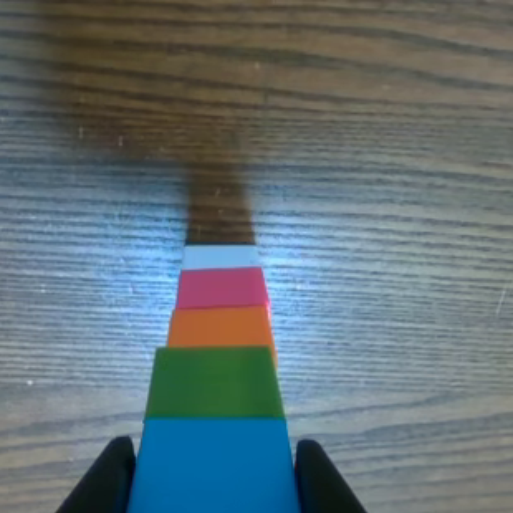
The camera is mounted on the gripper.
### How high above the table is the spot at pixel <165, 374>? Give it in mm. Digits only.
94

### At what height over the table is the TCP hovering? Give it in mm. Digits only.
107

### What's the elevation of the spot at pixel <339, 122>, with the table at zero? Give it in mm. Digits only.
0

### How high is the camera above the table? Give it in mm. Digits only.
184

